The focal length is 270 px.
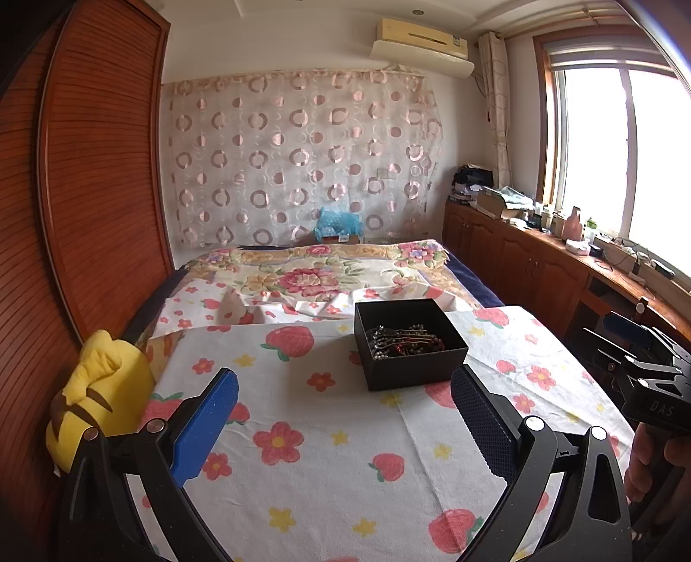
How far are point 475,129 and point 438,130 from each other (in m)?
0.420

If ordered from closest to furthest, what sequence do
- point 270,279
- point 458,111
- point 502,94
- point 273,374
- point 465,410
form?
point 465,410, point 273,374, point 270,279, point 502,94, point 458,111

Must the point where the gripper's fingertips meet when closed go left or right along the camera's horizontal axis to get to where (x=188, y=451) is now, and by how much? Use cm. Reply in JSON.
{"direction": "left", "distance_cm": 4.8}

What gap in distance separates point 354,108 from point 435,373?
2.107 m

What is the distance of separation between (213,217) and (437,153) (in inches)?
77.41

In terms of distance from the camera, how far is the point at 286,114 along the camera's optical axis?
5.493 feet

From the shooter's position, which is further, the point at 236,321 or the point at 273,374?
the point at 236,321

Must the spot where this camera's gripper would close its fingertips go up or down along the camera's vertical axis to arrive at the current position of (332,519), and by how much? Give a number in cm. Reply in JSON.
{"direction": "down", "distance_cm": 16.9}

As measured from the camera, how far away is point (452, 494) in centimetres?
19.0

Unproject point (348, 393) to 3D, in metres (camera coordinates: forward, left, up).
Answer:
(0.318, -0.004, -0.125)

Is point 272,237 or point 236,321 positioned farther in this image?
point 272,237

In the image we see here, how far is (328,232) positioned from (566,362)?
194.5 centimetres

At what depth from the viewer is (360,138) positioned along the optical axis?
1.863m

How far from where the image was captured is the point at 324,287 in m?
1.149

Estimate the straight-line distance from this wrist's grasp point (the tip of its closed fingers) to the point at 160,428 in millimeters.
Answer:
91

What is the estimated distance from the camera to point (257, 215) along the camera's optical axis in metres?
2.013

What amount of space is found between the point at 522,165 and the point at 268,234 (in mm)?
2201

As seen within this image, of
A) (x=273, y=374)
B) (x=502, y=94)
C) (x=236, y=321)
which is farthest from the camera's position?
(x=502, y=94)

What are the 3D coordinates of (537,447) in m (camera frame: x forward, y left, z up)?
(0.050, -0.053, -0.042)

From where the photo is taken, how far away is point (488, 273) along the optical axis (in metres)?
1.756

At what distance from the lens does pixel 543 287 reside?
123.4 cm

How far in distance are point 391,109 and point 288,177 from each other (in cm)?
101.6

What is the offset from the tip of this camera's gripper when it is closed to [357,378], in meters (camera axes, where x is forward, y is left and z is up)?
(0.209, -0.016, -0.078)

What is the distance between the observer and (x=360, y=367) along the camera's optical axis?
0.359 meters

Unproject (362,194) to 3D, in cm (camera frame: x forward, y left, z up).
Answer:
(210.3, -14.4, 82.6)

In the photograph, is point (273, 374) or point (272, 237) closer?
point (273, 374)

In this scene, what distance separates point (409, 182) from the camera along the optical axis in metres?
2.052
